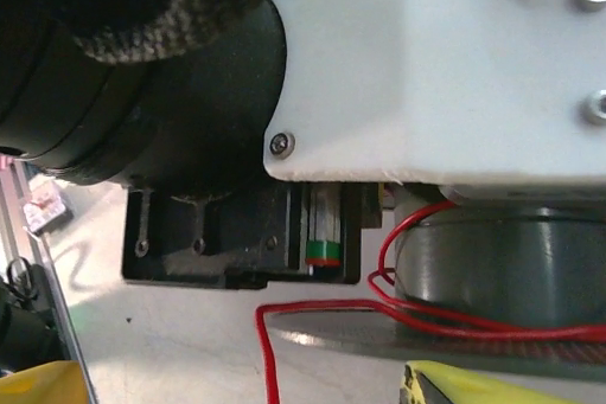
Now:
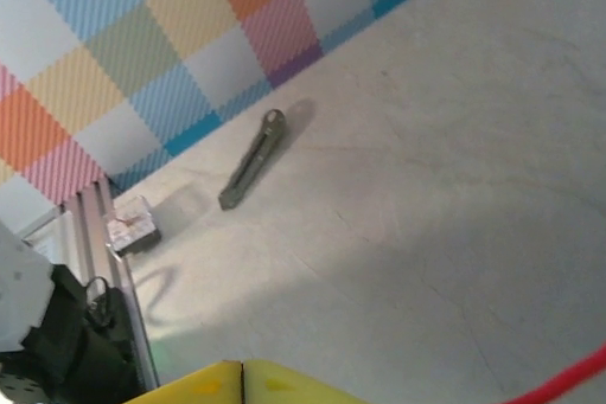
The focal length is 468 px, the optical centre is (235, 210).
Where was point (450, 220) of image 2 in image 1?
hidden
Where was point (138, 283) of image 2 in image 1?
[56, 258]
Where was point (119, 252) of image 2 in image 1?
[36, 233]
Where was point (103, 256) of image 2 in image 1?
[23, 236]
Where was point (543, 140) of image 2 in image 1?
hidden
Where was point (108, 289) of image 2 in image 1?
[29, 267]
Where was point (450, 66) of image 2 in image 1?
hidden
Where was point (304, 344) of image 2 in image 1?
[187, 299]
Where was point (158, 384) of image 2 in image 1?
[77, 342]
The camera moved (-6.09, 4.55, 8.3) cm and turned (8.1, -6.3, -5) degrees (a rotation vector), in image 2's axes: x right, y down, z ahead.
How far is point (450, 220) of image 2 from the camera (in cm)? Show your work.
In image 1: hidden, so can't triangulate
Depth ≈ 36.9 cm
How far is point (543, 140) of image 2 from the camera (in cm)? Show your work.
In image 1: hidden, so can't triangulate
Depth ≈ 37.4 cm
